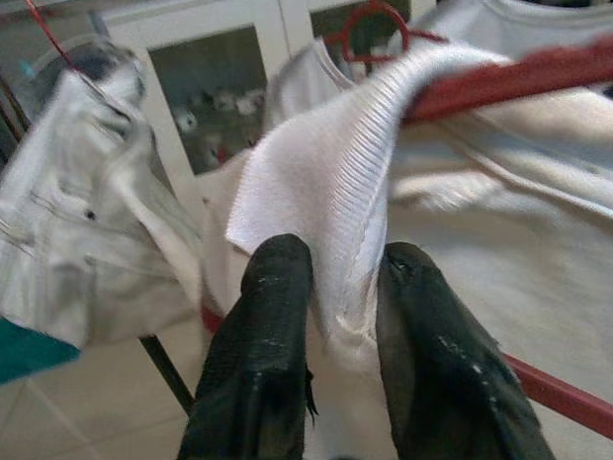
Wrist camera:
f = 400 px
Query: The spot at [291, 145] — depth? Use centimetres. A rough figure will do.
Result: around 10 centimetres
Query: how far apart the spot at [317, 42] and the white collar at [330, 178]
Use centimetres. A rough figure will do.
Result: around 47 centimetres
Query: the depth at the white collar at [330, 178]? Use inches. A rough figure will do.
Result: around 3 inches
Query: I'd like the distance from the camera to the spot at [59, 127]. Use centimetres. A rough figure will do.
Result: around 36 centimetres
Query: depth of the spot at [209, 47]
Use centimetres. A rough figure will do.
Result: around 87 centimetres
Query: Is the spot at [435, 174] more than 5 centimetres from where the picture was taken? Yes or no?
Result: yes
